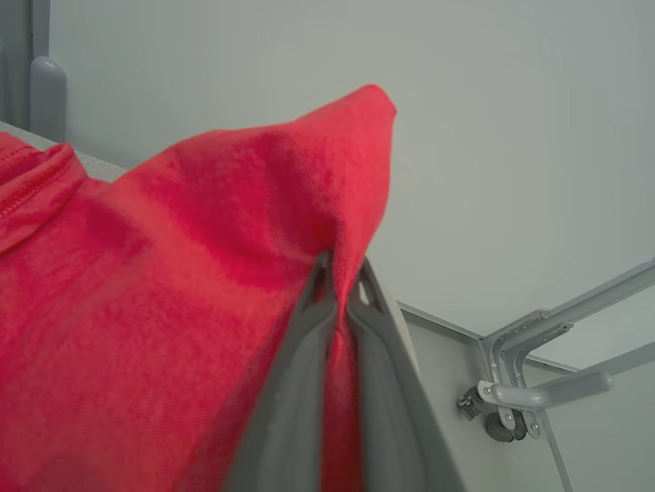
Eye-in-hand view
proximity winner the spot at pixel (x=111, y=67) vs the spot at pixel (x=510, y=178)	the spot at pixel (x=111, y=67)
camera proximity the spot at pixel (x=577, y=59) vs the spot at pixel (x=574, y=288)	the spot at pixel (x=577, y=59)
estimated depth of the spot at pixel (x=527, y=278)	66.1cm
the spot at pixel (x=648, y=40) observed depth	33.5cm
